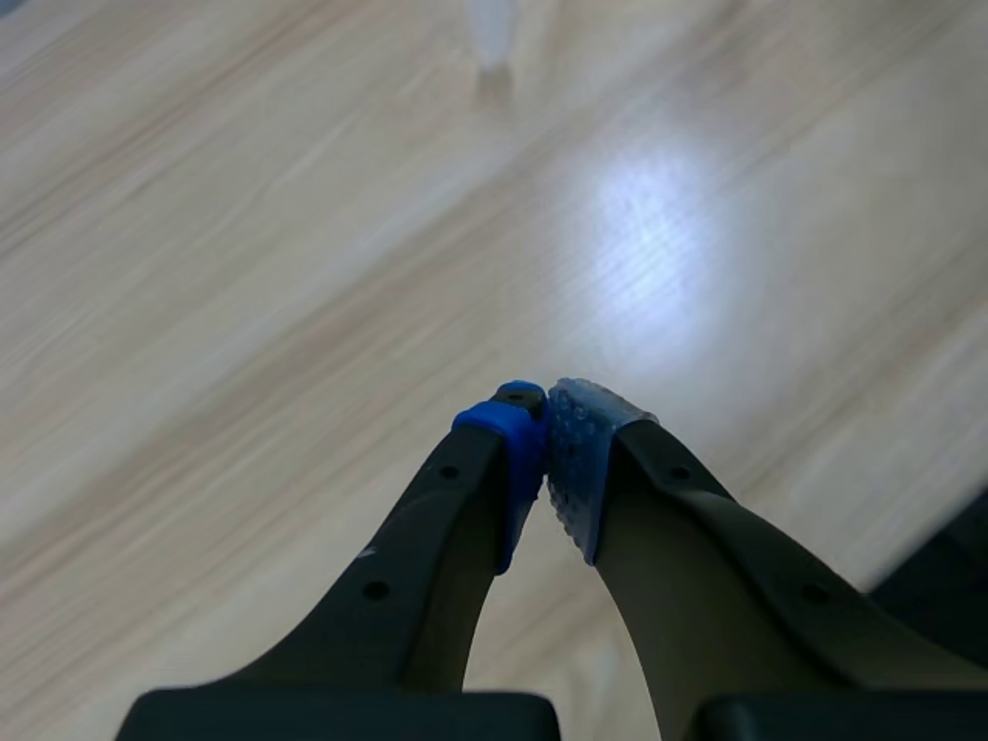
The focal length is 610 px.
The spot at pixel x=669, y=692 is nine centimetres above the table.
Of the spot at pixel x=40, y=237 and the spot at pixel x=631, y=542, the spot at pixel x=631, y=542 is higher.
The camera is nineteen centimetres above the table.
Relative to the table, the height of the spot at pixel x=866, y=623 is twelve centimetres.
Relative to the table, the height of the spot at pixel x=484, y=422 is nine centimetres.
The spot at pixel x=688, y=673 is nine centimetres above the table.
